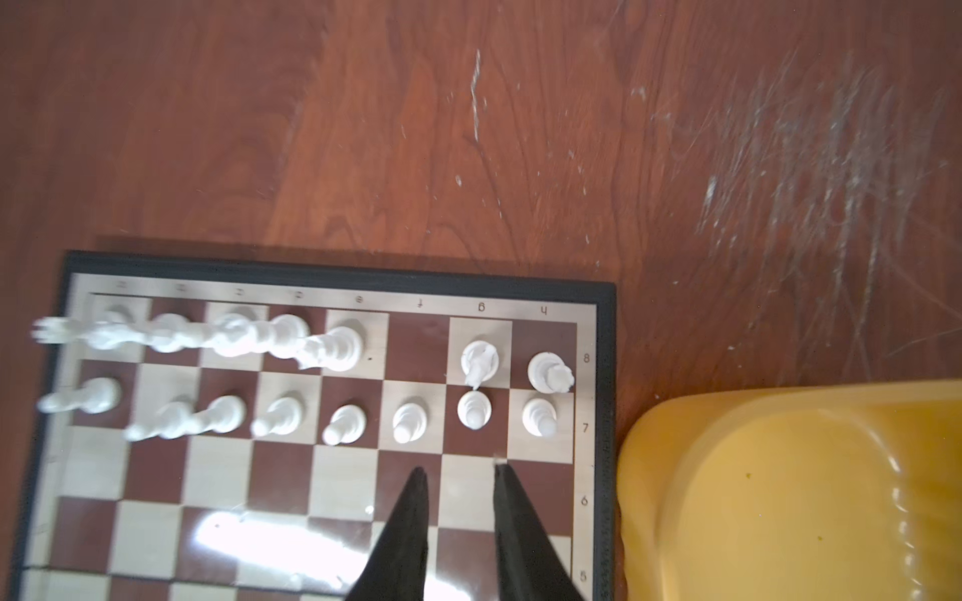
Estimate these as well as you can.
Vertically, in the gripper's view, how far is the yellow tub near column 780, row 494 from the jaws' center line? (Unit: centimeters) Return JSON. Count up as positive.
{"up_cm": -7.3}
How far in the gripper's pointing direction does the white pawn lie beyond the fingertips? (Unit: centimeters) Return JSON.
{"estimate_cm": 5.7}
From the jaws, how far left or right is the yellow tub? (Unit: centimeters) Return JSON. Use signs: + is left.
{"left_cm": -16.3}
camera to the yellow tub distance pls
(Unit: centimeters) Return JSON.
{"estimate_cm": 17.0}
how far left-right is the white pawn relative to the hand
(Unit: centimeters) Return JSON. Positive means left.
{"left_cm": -0.8}
